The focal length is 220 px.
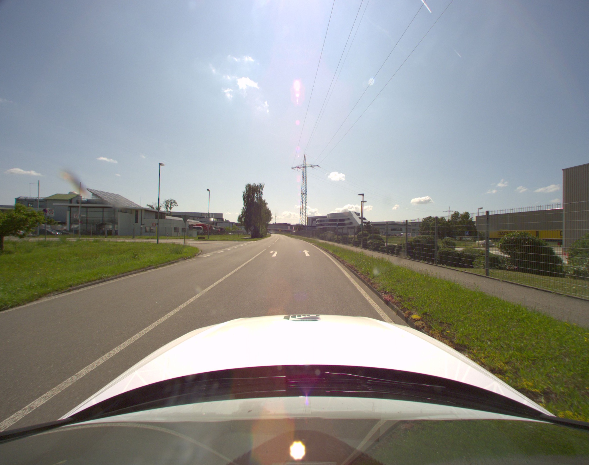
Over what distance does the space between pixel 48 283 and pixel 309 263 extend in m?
8.78

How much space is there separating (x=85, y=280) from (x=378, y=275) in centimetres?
867

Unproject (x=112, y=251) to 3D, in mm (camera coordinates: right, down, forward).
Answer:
(-14482, 1540, 17109)

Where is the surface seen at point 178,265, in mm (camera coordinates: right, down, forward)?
(-5917, 1654, 10855)

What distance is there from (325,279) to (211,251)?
14.7m

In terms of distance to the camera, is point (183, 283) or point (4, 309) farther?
point (183, 283)

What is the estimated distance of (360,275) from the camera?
7.11 metres

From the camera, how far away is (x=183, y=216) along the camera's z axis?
1957cm

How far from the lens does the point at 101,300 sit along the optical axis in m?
5.12

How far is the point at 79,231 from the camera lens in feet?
111

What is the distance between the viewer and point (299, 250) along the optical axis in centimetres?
1829

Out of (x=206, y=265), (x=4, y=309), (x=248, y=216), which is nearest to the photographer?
(x=4, y=309)

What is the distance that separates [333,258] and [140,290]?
9219mm

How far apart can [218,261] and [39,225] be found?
12800 millimetres

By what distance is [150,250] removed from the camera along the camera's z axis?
59.9 feet

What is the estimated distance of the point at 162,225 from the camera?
53.8 meters

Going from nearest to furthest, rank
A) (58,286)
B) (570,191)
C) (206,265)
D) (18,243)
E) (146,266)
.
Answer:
(58,286), (146,266), (206,265), (18,243), (570,191)

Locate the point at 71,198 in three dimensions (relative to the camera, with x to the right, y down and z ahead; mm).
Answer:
(-80540, -11578, 78318)

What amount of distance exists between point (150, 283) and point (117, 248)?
15.1 metres

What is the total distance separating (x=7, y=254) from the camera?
41.0ft

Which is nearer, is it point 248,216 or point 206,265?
point 206,265

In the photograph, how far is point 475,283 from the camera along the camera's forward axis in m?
6.08

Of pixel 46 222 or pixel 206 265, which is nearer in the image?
pixel 206 265
